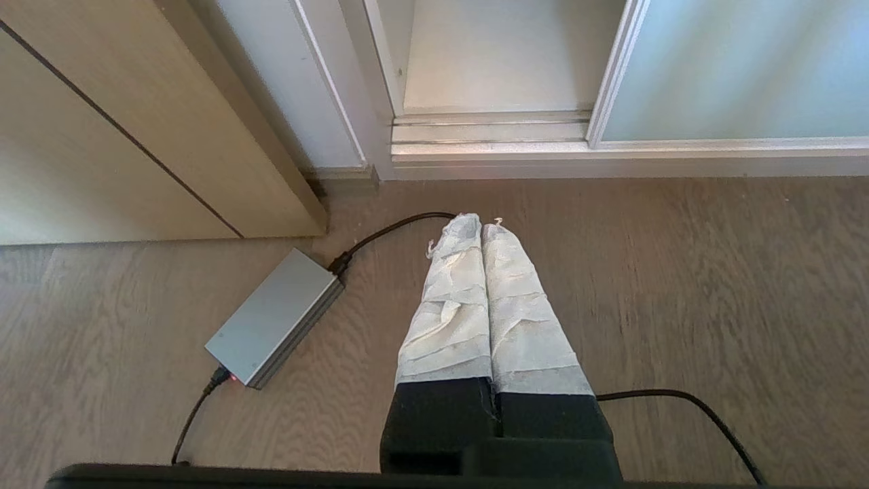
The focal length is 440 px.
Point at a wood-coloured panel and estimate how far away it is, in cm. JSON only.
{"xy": [136, 135], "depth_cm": 52.9}
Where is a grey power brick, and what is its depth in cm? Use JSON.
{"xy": [275, 316], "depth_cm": 69.0}
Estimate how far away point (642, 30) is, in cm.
56.4
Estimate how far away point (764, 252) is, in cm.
73.8
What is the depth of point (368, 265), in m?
0.78
